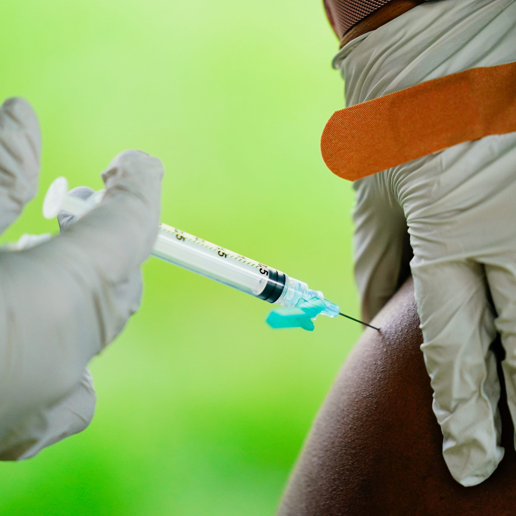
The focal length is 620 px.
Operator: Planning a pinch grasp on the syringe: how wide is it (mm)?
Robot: 11
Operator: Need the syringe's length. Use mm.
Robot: 123
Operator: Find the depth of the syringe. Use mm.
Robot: 216
